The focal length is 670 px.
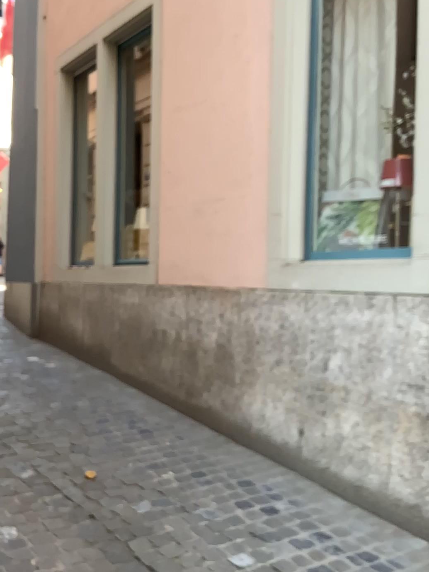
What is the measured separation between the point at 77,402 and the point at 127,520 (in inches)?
74.0

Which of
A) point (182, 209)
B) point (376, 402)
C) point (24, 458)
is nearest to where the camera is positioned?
point (376, 402)

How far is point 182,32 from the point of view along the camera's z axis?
487 cm

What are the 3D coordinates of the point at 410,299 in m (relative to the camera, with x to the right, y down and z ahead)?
(0.89, 0.06, 3.08)

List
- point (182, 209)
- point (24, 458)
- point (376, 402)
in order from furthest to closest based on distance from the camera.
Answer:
point (182, 209), point (24, 458), point (376, 402)

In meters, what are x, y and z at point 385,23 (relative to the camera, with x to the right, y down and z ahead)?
(0.99, -1.52, 3.91)

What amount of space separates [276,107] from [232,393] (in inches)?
70.1

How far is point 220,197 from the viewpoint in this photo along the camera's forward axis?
4.46 metres

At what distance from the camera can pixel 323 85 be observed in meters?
3.98

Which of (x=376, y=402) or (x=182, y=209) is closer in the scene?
(x=376, y=402)

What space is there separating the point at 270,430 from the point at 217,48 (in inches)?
99.8

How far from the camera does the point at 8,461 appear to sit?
352 centimetres

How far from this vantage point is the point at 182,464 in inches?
145

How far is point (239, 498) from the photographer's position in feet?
10.7

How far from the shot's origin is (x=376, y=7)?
12.9 feet

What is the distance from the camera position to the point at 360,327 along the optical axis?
3327mm

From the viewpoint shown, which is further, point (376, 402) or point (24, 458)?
point (24, 458)

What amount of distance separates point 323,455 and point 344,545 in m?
0.72

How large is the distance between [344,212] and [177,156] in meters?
1.52

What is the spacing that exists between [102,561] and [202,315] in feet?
7.12

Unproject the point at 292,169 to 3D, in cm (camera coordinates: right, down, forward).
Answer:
(46, -69, 398)

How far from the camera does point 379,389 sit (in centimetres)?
321
